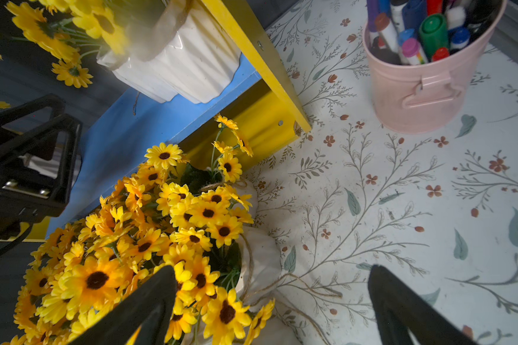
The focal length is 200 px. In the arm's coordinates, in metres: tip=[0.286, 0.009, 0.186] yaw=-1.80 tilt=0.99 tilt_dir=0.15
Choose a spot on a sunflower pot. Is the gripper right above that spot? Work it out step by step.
Sunflower pot: pixel (182, 57)
Spot straight below the gripper: (349, 268)
Gap right in the picture ≈ -0.090 m
Gap up in the picture ≈ 0.168 m
Picture right, in the arm's axes = (cos(yaw), sin(yaw)) = (cos(-1.80), sin(-1.80)) = (-0.227, -0.974)
Picture up, in the arm's axes = (-sin(yaw), cos(yaw)) = (0.974, -0.227)
Move = gap right × picture right + gap up × picture up = -0.090 × (-0.227, -0.974) + 0.168 × (0.974, -0.227) = (0.184, 0.050) m
Goal = tip + move = (0.286, 0.009) + (0.184, 0.050) = (0.470, 0.059) m
Distance to move = √(0.184² + 0.050²) = 0.191 m
Lined up (within 0.02 m)? 0.191 ≥ 0.02, so no
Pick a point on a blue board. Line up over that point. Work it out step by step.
Blue board: pixel (117, 141)
Spot straight below the gripper: (349, 268)
Gap right in the picture ≈ -0.328 m
Gap up in the picture ≈ 0.177 m
Picture right, in the arm's axes = (cos(yaw), sin(yaw)) = (cos(-1.80), sin(-1.80)) = (-0.227, -0.974)
Picture up, in the arm's axes = (-sin(yaw), cos(yaw)) = (0.974, -0.227)
Move = gap right × picture right + gap up × picture up = -0.328 × (-0.227, -0.974) + 0.177 × (0.974, -0.227) = (0.247, 0.279) m
Goal = tip + move = (0.286, 0.009) + (0.247, 0.279) = (0.533, 0.288) m
Distance to move = √(0.247² + 0.279²) = 0.373 m
Lined up before the move (within 0.02 m)? 0.373 ≥ 0.02, so no
